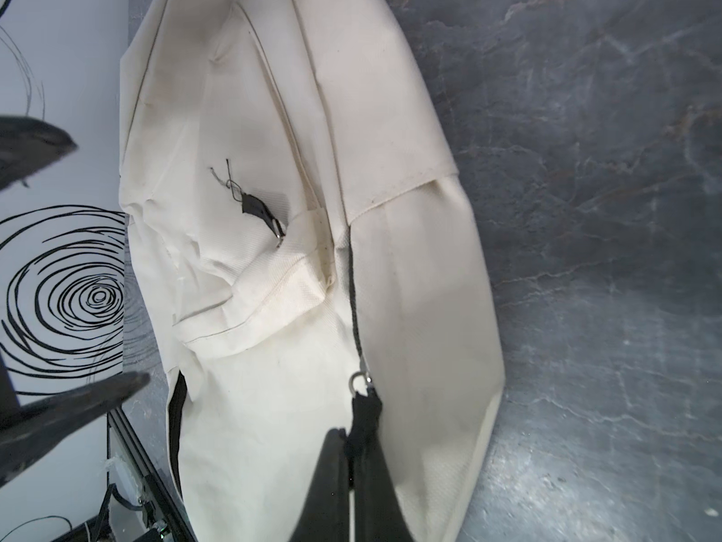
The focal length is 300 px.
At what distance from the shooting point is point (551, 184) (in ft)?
0.435

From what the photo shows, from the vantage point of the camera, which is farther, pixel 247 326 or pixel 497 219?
pixel 247 326

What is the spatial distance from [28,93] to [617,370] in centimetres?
67.3

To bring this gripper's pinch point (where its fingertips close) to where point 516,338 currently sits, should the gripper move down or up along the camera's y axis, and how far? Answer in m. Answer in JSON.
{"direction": "up", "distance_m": 0.021}

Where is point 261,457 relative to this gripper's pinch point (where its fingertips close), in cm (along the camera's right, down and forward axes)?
(-7.4, 8.3, 13.6)

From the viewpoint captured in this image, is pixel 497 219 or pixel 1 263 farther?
pixel 1 263

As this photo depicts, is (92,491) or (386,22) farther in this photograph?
(92,491)

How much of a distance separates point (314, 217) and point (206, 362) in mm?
214

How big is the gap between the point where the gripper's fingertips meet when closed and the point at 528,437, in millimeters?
97

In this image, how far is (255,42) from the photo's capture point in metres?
0.186

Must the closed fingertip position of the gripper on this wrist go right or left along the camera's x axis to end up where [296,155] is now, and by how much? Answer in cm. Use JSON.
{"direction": "left", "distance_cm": 3.1}

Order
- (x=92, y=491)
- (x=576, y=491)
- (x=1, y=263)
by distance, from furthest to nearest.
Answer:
(x=92, y=491) → (x=1, y=263) → (x=576, y=491)

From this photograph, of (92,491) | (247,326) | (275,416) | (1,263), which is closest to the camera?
(247,326)

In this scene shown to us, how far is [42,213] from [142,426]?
0.340 meters

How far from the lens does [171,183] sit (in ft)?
0.850

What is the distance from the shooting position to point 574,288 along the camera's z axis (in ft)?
0.428

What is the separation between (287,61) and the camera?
158 mm

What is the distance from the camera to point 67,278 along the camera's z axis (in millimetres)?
479

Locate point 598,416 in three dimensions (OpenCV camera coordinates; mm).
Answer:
(98, 56, 129)

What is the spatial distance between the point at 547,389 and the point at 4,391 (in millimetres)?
225

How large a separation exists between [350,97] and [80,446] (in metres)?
0.798

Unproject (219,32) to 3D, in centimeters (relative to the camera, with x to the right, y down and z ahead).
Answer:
(-10.6, -16.6, 22.2)

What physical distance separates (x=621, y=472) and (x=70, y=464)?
845 mm

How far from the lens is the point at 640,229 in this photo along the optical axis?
118 mm

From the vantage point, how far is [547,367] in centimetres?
13.8

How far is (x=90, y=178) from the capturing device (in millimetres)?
466

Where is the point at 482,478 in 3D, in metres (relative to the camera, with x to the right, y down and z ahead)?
(0.062, 0.100, 0.158)
